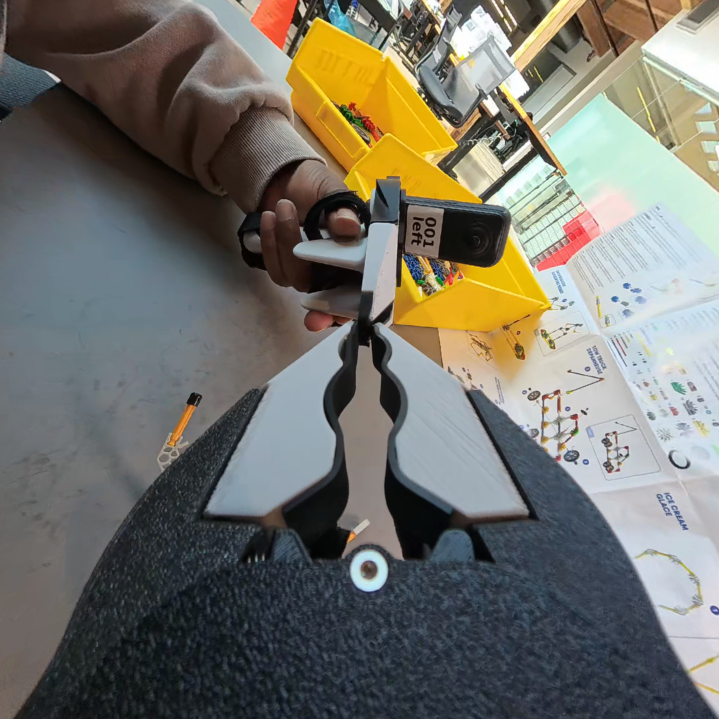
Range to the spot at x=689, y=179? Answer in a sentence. In camera coordinates, the spot at x=689, y=179 has a depth of 137.6 in.
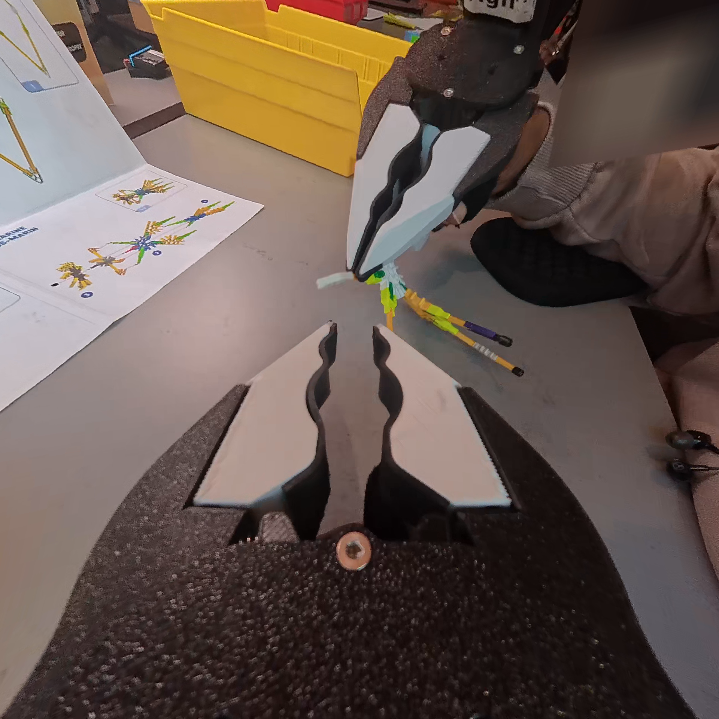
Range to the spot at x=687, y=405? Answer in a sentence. In camera coordinates, the spot at x=687, y=405 has a depth of 8.9 in.
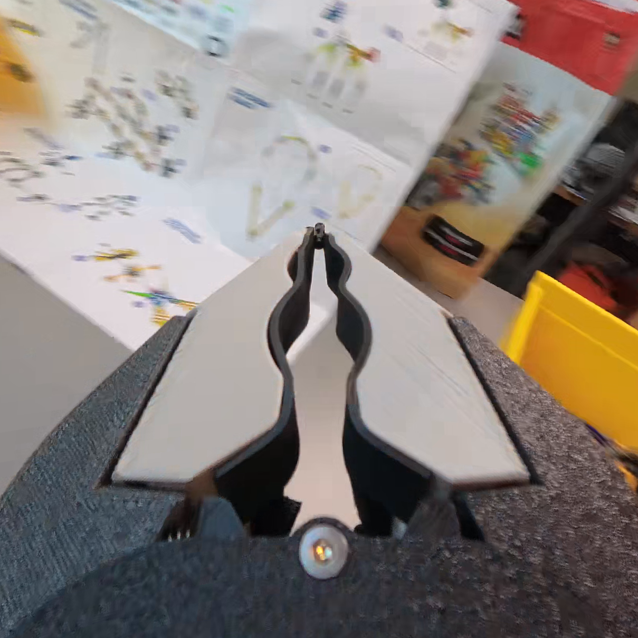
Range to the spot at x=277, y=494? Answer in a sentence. In camera coordinates, the spot at x=277, y=494 has a depth of 3.2 in.
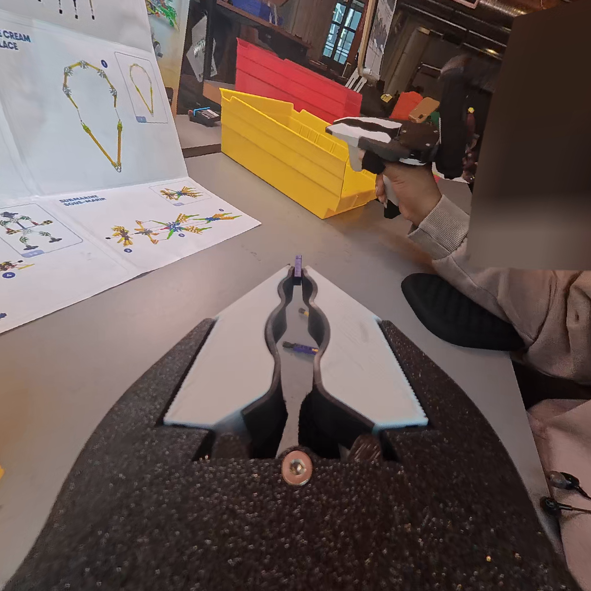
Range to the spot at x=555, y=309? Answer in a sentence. In camera coordinates, the spot at x=555, y=309 has a depth of 13.4 in.
